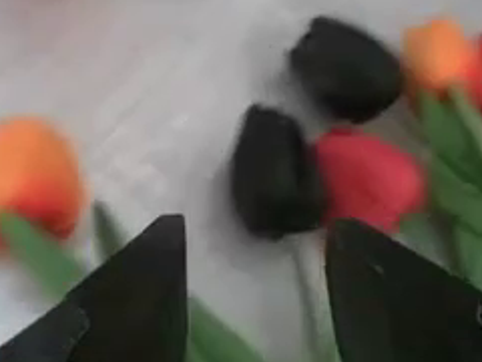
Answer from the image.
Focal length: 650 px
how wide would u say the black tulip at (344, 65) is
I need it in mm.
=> Just about 43 mm.
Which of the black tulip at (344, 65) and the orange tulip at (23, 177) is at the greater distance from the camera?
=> It would be the black tulip.
